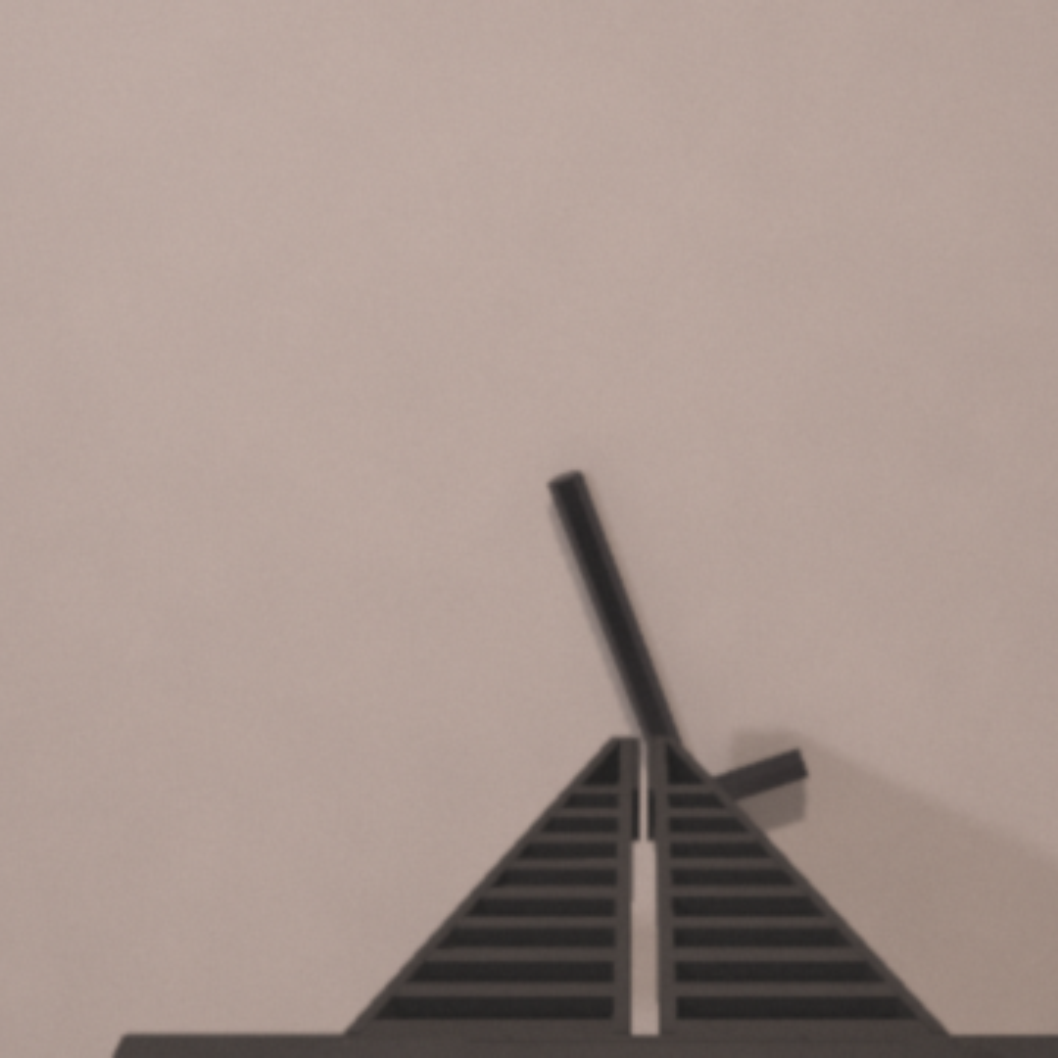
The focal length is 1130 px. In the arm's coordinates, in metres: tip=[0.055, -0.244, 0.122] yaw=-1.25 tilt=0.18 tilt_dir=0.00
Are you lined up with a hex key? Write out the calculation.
Hex key: pixel (633, 642)
Where the gripper would land: (632, 682)
Error right in the image ≈ 0.000 m
Error up in the image ≈ 0.009 m
Image right, in the arm's axes = (cos(yaw), sin(yaw)) = (cos(-1.25), sin(-1.25)) = (0.315, -0.949)
Image up, in the arm's axes = (-sin(yaw), cos(yaw)) = (0.949, 0.315)
Move = error right · image right + error up · image up = 0.000 · (0.315, -0.949) + 0.009 · (0.949, 0.315) = (0.009, 0.003) m
Target = tip + move = (0.055, -0.244) + (0.009, 0.003) = (0.064, -0.241) m
Distance to move = √(0.009² + 0.003²) = 0.009 m
Lined up (within 0.02 m)? 0.009 < 0.02, so yes
